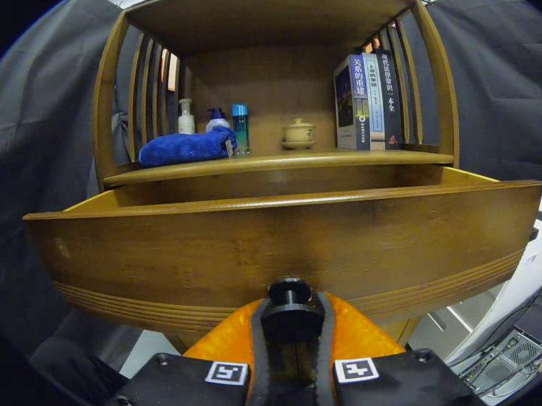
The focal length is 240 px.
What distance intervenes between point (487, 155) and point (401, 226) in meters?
1.307

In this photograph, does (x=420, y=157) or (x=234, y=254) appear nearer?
(x=234, y=254)

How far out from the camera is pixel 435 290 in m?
0.163

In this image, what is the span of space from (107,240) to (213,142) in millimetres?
311

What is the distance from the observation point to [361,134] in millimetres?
454

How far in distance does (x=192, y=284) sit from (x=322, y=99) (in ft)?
2.162

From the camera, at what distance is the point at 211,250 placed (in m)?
0.157

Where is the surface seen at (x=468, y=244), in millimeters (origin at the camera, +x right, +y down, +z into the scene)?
(178, 43, 155)

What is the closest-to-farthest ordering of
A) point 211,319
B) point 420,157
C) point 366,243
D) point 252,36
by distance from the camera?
point 366,243 < point 211,319 < point 420,157 < point 252,36

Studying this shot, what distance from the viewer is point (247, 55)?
0.594 m

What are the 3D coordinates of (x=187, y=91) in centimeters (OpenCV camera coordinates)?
(-27.1, -39.8, 62.9)

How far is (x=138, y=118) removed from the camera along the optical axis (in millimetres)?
443

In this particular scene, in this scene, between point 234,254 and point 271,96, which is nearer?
point 234,254

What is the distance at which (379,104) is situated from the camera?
0.429m

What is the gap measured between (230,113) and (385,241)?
632mm

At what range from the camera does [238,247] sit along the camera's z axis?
156mm

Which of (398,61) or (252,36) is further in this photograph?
(252,36)

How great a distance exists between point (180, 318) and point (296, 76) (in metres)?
0.718

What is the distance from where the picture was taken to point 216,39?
1.652 feet

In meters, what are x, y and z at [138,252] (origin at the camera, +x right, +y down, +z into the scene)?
(-0.104, 0.042, 0.159)

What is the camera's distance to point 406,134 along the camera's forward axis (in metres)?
0.432

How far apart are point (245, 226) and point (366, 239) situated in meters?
0.081

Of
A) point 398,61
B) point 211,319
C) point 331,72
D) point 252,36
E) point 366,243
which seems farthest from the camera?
point 331,72
